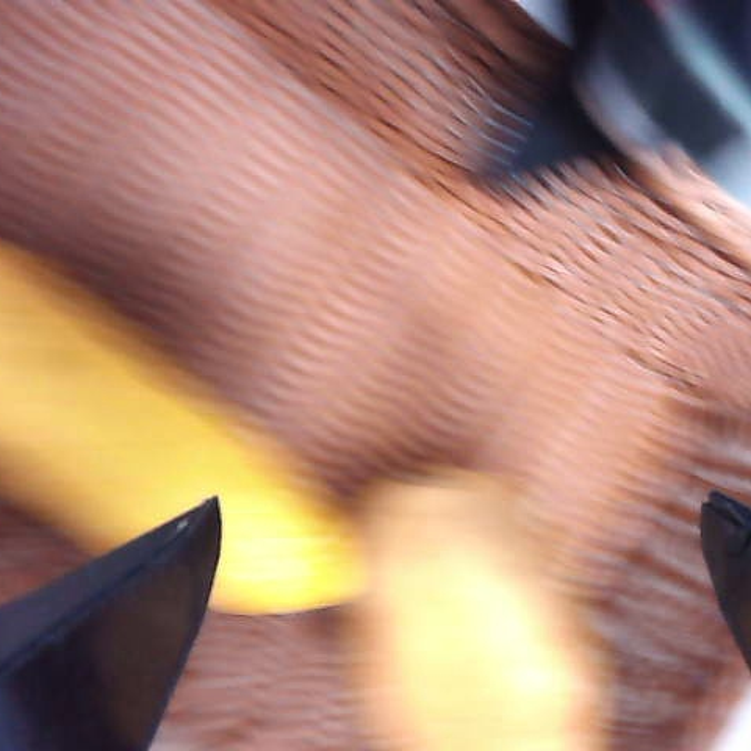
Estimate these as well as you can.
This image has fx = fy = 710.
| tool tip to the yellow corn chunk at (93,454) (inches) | 5 |
